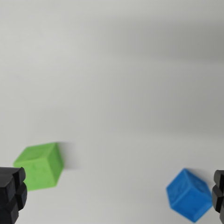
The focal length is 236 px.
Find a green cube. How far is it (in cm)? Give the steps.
Pixel: (40, 164)
Opposite edges: (35, 145), (42, 188)
Size in pixels = sqrt((42 - 35)^2 + (188 - 145)^2) = 44 px
Actual size ≈ 7.4 cm
Distance = focal length * actual size / size in pixels = 236 * 7.4 / 44 = 39.7 cm
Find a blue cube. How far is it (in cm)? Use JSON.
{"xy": [189, 195], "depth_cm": 39.5}
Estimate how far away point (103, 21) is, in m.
0.355
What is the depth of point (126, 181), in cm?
44.6
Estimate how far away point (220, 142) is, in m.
0.419
